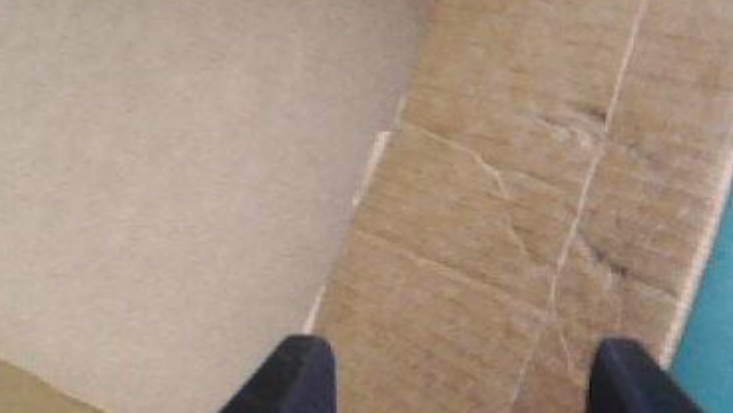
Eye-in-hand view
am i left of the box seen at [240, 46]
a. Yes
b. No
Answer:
b. No
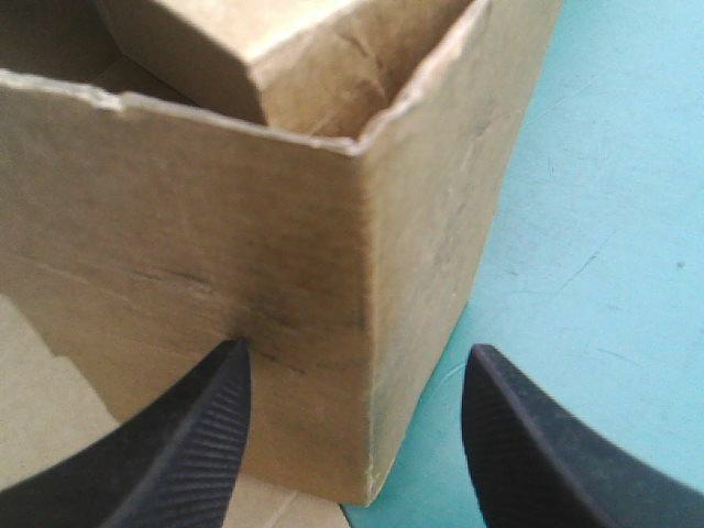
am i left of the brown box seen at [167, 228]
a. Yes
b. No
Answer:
b. No
